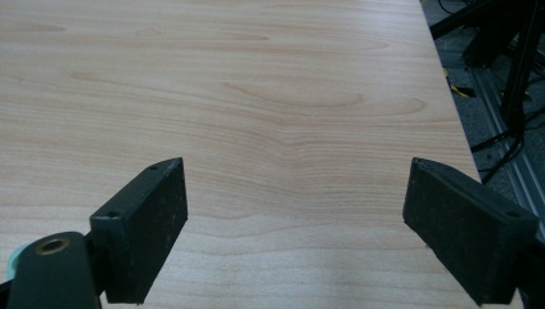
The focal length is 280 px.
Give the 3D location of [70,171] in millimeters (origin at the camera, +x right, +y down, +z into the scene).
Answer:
(-117, 10, 161)

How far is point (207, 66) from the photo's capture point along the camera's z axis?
0.210 m

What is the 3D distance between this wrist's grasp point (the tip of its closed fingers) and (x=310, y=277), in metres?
0.054

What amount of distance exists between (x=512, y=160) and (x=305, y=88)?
3.710ft

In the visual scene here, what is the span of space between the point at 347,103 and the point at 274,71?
0.195 ft

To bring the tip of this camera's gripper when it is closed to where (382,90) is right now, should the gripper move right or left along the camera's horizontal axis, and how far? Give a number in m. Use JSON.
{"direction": "right", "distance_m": 0.070}

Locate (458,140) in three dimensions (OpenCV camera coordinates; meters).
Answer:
(0.119, -0.009, 0.176)

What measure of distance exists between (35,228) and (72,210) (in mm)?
18

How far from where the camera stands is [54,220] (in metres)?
0.146

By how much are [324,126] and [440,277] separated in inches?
4.01

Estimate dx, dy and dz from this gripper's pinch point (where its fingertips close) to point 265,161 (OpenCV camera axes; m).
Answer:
(-0.013, -0.004, 0.054)

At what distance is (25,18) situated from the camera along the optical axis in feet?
0.792

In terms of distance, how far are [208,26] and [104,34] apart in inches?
3.41

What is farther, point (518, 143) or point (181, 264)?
point (518, 143)

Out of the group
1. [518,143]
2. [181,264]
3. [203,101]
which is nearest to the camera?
[181,264]

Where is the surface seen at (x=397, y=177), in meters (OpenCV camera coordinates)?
(0.073, 0.013, 0.162)

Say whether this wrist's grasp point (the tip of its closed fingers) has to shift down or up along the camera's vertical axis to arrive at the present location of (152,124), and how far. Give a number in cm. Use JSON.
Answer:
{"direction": "up", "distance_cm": 2.8}

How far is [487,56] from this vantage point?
1106 mm

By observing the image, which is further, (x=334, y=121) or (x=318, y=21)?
(x=318, y=21)

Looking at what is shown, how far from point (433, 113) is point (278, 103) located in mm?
106

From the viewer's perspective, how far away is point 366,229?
145 millimetres

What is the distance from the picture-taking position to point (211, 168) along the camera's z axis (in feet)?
0.536

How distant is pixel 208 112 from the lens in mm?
186

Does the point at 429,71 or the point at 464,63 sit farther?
the point at 464,63

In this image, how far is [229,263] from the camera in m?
0.135

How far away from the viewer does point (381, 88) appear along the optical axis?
0.200 m

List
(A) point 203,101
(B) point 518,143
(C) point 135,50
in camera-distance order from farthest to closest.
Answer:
(B) point 518,143
(C) point 135,50
(A) point 203,101
